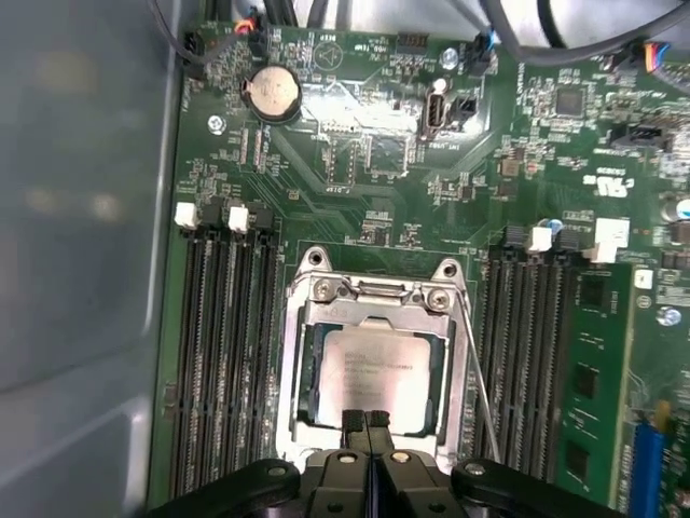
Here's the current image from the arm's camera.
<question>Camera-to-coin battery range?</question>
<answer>0.172 m</answer>
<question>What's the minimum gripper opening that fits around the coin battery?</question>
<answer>0.024 m</answer>
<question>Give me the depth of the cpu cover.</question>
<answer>0.171 m</answer>
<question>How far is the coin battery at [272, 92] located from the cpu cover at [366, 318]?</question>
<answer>0.099 m</answer>
